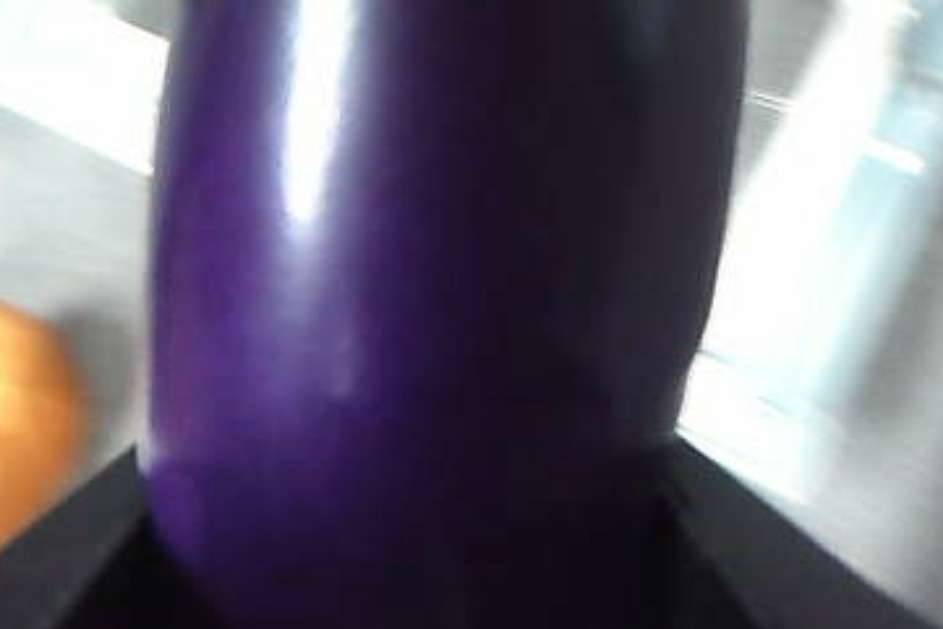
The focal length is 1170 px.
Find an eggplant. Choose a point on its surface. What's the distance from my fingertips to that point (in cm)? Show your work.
Where the fingertips would meet: pixel (411, 446), depth ≈ 12.3 cm
Eggplant: pixel (447, 113), depth ≈ 7.6 cm
Ahead = object depth - fingertip depth = 7.6 - 12.3 = -4.7 cm
Right of the fingertips ≈ 0.2 cm
Down from the fingertips ≈ -3.3 cm
Straight-line distance = sqrt(ahead^2 + right^2 + down^2) = sqrt((-4.7)^2 + 0.2^2 + (-3.3)^2) = 5.7 cm
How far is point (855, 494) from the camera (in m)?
0.298
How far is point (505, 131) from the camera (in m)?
0.077
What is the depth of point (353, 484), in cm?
7.9
